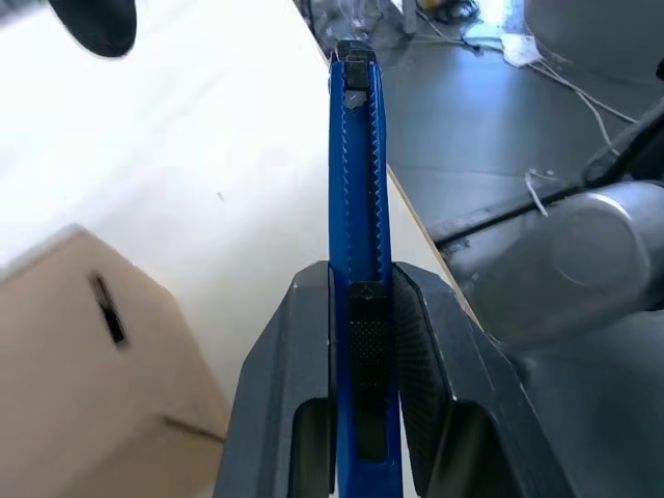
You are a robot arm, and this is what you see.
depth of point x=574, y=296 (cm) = 31.6
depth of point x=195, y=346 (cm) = 20.1
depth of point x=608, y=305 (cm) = 30.0
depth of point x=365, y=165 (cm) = 10.8
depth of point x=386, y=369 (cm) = 8.8
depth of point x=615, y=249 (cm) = 28.4
